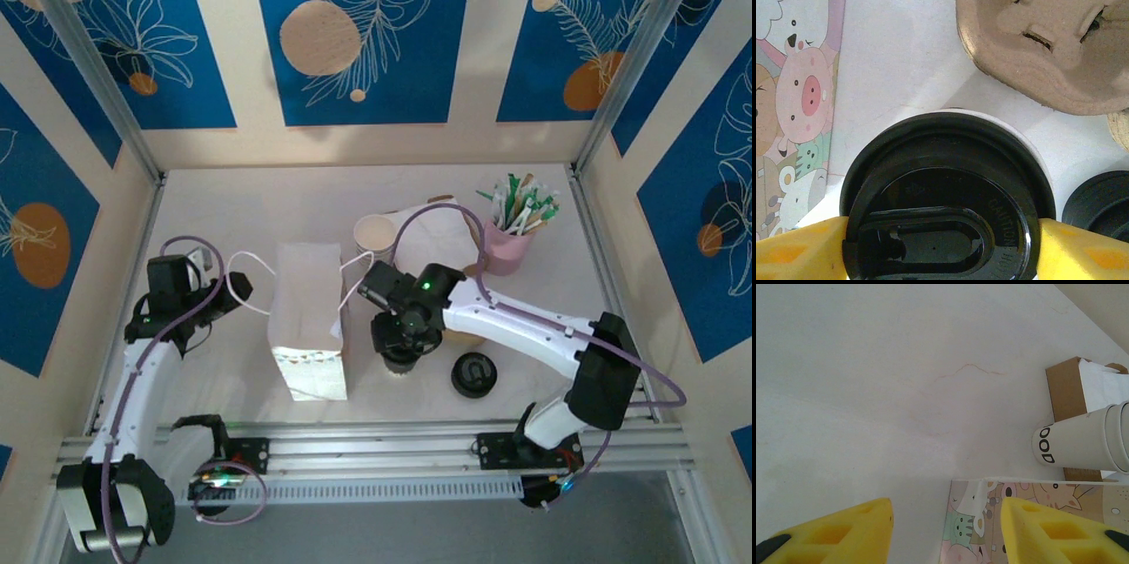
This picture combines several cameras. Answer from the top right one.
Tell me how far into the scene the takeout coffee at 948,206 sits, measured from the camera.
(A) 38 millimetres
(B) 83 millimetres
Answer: (B) 83 millimetres
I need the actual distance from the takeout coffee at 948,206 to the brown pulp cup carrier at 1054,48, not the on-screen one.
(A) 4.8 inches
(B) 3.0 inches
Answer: (A) 4.8 inches
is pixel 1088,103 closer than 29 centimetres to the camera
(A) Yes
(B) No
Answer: (A) Yes
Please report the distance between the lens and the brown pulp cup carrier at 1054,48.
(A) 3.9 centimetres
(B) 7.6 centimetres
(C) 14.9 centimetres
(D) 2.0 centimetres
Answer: (C) 14.9 centimetres
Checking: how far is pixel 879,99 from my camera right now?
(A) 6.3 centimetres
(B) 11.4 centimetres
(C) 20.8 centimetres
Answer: (C) 20.8 centimetres
